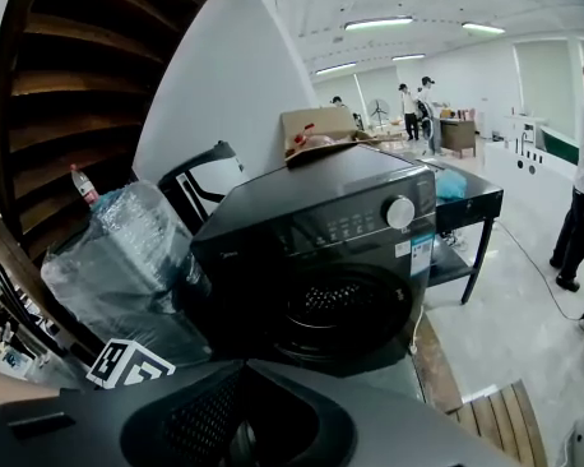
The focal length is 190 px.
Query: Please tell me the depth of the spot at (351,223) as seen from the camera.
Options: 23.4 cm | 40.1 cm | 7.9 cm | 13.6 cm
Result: 40.1 cm
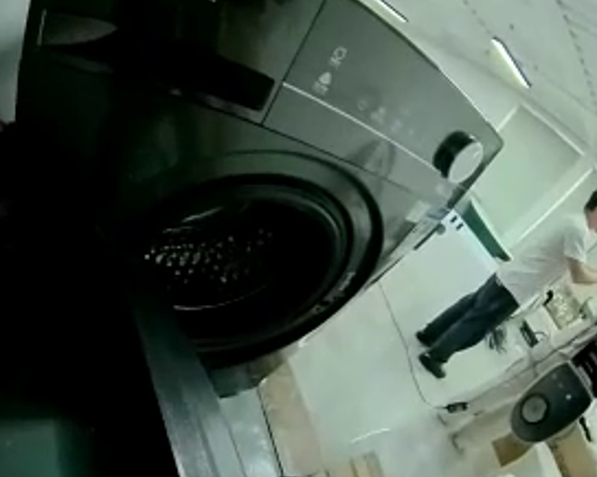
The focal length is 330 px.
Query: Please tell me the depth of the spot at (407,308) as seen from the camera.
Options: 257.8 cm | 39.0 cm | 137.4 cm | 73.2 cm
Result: 257.8 cm
